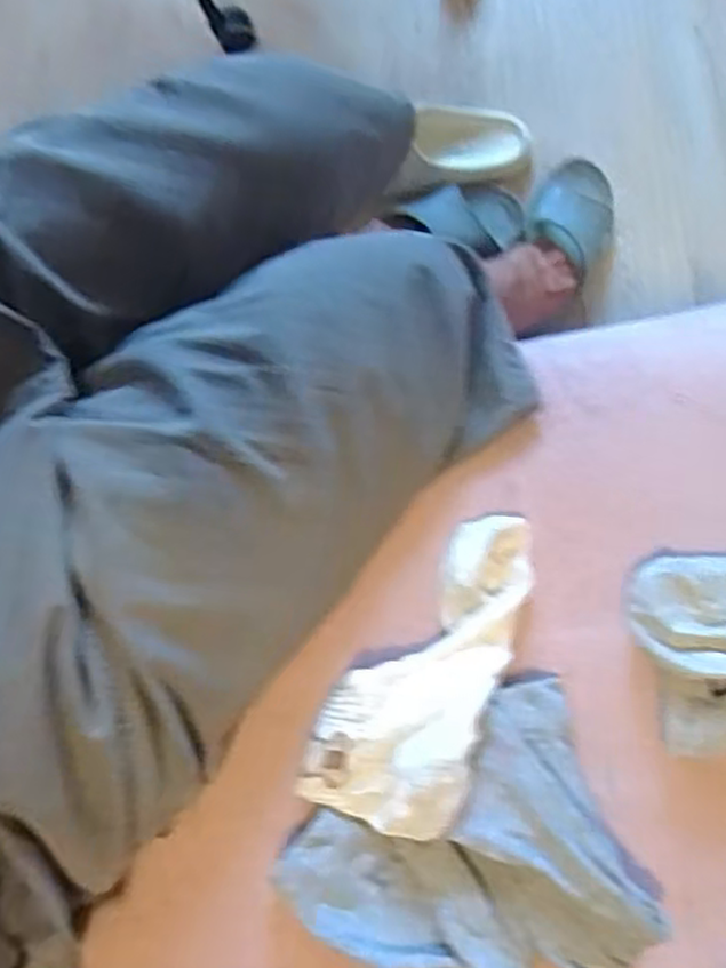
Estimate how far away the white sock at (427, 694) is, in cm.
44.7
